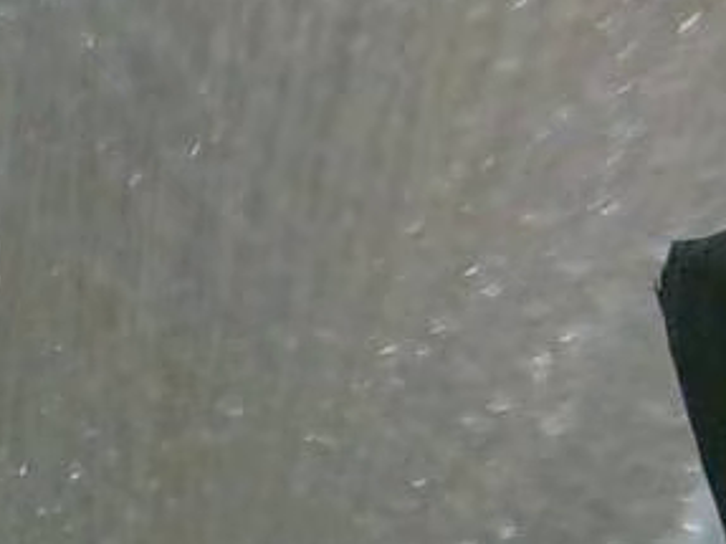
Question: Say how far the spot at pixel (406,494) is from the spot at pixel (304,150). (in metres) Number only.
Answer: 0.074

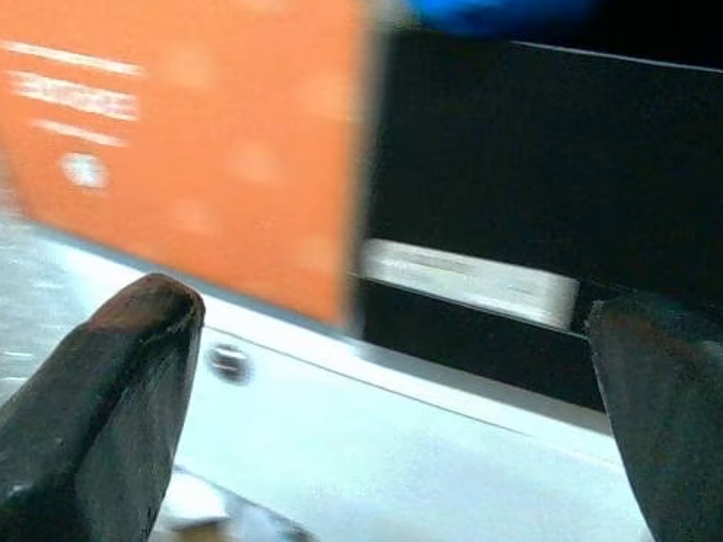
Question: Say how far the spot at pixel (570,169) is from the spot at pixel (158,379). (in metres) Number only.
Answer: 0.143

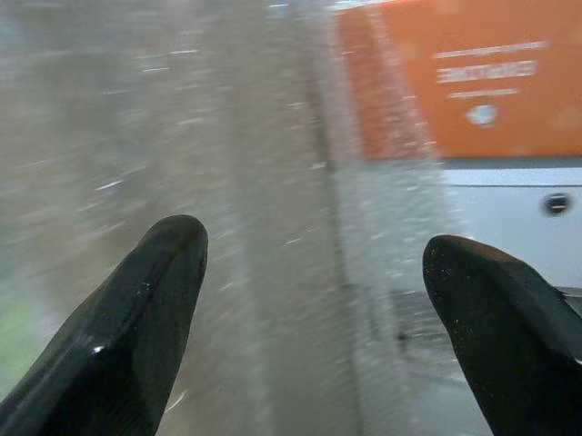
Question: Say how far the spot at pixel (174,261) is from the spot at pixel (515,311). (in metres) Number only.
Answer: 0.064

